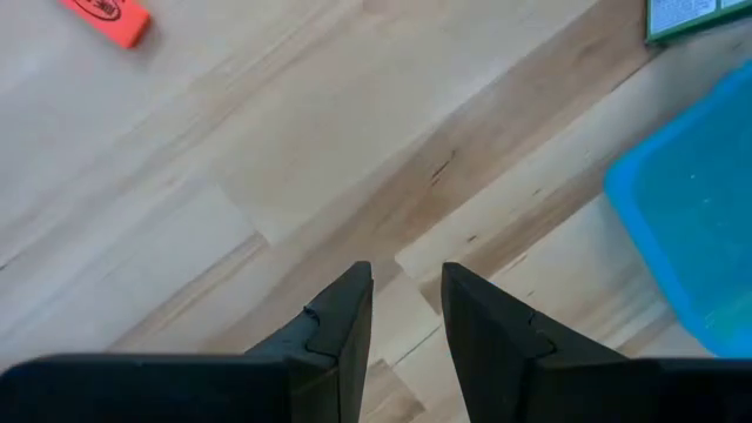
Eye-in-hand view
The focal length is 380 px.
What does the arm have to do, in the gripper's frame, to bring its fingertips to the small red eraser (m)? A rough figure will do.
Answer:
left by 0.13 m, then up by 0.08 m, then forward by 0.10 m
